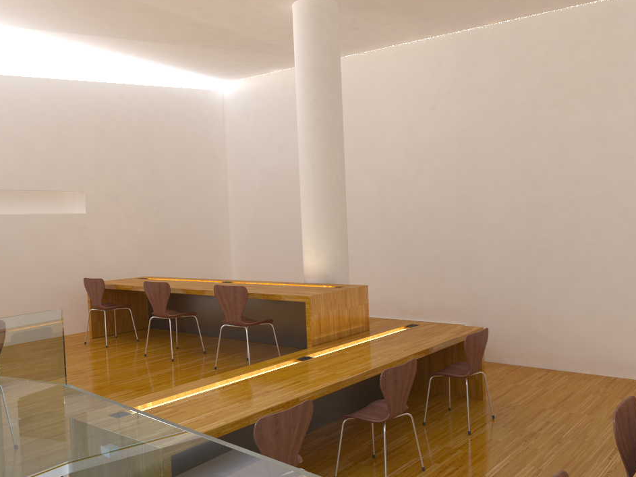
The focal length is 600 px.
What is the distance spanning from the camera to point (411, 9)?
570 cm

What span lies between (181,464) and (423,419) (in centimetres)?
270

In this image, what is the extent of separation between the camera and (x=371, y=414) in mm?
3550

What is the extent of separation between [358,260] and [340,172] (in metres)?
2.03

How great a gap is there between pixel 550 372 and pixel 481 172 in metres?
2.10

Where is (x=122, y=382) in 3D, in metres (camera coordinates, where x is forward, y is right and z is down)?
(4.55, -1.49, 1.10)

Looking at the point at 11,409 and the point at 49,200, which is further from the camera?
the point at 49,200

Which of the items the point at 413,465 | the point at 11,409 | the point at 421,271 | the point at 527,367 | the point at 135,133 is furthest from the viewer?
the point at 135,133

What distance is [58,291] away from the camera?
265 inches

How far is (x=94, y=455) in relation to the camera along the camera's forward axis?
2.75 m

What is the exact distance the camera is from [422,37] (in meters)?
6.52

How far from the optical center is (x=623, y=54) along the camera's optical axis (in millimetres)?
5338

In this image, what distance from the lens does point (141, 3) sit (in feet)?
18.0

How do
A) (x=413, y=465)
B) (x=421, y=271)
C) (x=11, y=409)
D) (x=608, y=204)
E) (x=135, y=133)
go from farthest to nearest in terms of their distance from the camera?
(x=135, y=133)
(x=421, y=271)
(x=608, y=204)
(x=413, y=465)
(x=11, y=409)

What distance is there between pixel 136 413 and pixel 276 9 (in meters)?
4.32

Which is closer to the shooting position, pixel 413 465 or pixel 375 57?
pixel 413 465

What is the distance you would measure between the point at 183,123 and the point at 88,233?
2.05 meters

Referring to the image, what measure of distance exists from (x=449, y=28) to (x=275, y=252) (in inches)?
143

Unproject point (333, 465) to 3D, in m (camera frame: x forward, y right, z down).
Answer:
(3.74, 0.10, 1.42)

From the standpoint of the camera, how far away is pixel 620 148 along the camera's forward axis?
5.38 m

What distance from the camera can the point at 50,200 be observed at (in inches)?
271

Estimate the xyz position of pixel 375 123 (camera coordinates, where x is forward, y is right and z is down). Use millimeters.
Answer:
(7035, 673, -1353)

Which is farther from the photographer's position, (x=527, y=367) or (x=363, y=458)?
(x=527, y=367)
